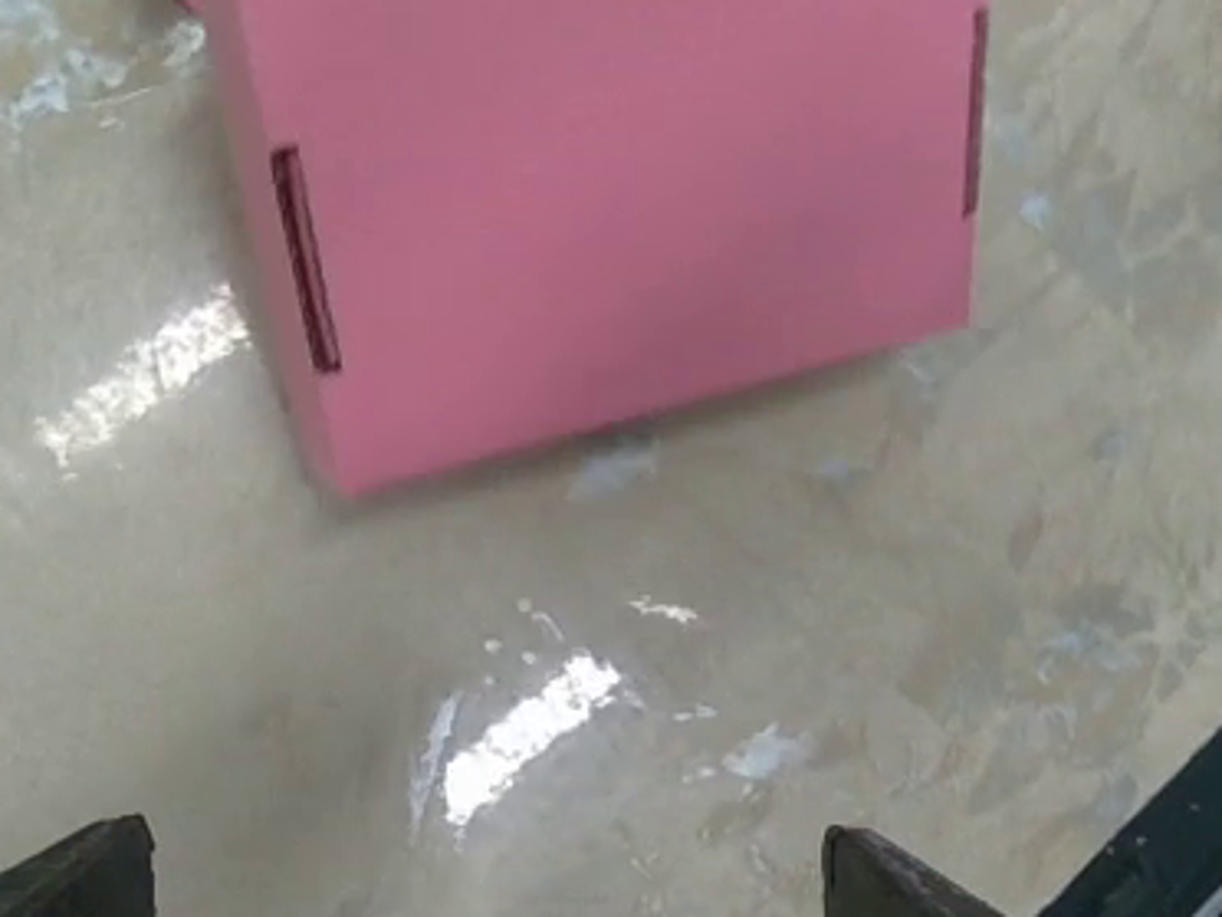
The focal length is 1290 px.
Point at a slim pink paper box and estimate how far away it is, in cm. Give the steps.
Pixel: (592, 162)
Edges: (247, 219), (979, 78)
Apparent size = sqrt((979 - 247)^2 + (219 - 78)^2) = 745 px
Real size: about 13.1 cm
Distance = focal length * real size / apparent size = 1290 * 13.1 / 745 = 22.7 cm
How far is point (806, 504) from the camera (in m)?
0.265
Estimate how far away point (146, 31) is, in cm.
22.5
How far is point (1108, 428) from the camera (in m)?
0.286
